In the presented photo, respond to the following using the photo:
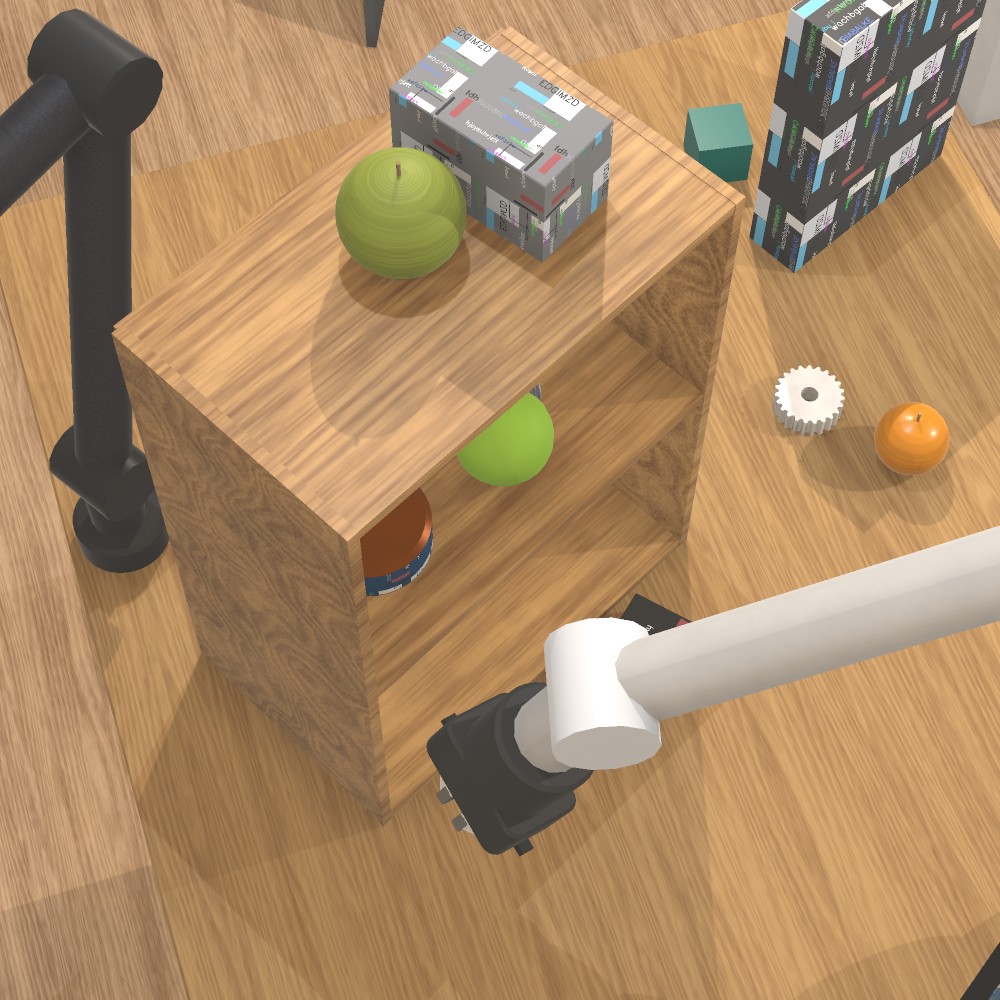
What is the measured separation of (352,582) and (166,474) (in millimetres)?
202

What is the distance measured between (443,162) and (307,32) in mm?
1792

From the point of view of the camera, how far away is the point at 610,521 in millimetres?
1623

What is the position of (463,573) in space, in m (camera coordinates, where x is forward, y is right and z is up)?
(1.357, -0.024, -0.049)

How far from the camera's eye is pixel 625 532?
1618 millimetres

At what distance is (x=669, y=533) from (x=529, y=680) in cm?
17.2

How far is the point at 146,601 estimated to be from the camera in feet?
5.231

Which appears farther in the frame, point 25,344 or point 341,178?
point 25,344

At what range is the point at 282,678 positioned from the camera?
143.4cm

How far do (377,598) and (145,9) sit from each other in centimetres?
183.4

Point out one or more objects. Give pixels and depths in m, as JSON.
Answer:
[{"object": "gear", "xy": [803, 409], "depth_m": 1.665}, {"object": "cube", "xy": [720, 140], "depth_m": 1.771}]

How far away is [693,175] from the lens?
1258 millimetres

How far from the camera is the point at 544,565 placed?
160.2 centimetres

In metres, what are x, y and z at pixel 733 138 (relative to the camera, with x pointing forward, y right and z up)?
(1.772, 0.205, 0.317)

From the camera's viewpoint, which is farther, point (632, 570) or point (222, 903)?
point (632, 570)

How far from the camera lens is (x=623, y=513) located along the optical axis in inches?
64.03

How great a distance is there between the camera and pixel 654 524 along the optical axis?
162.1 centimetres

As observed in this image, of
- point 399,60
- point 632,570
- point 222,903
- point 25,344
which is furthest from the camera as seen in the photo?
point 399,60
